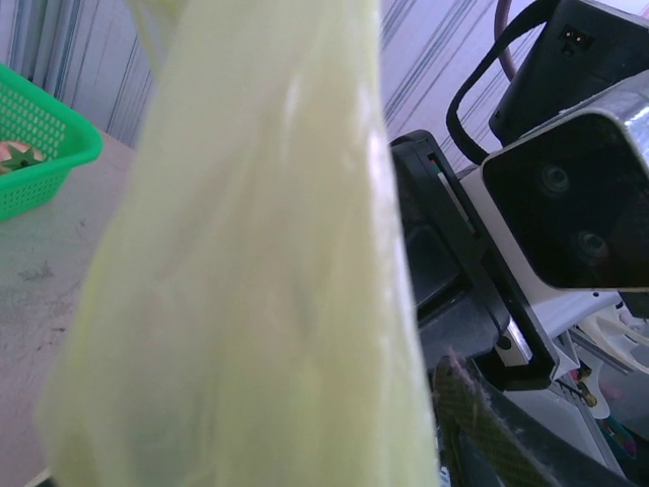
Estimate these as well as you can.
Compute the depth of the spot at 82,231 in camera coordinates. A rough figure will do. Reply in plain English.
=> Depth: 490 millimetres.
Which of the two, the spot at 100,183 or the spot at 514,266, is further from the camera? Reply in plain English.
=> The spot at 100,183 is more distant.
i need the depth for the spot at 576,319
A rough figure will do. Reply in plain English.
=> Estimated at 404 millimetres.
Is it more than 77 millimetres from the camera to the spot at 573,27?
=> yep
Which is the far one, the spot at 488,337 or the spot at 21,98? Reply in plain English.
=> That's the spot at 21,98.
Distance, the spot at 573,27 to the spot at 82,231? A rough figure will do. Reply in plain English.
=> Straight line: 526 millimetres.
